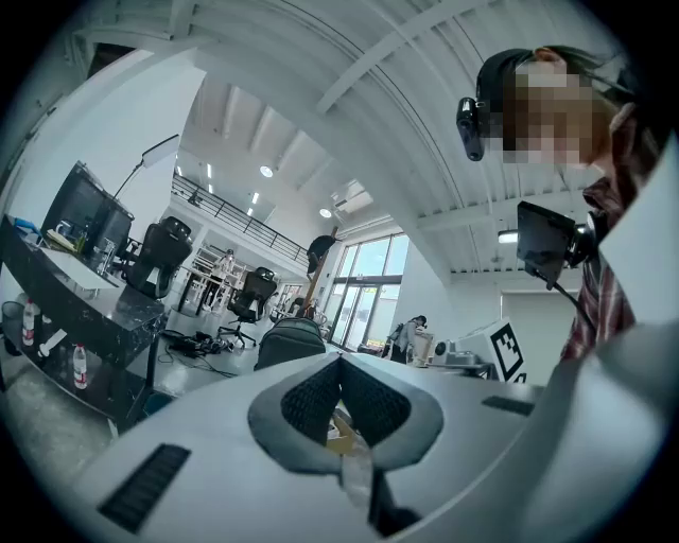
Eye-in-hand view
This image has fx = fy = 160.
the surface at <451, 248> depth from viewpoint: 8.6 feet
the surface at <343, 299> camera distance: 20.2 feet
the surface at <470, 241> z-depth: 7.3 feet
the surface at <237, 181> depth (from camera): 16.7 feet
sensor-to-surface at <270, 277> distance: 7.7 feet
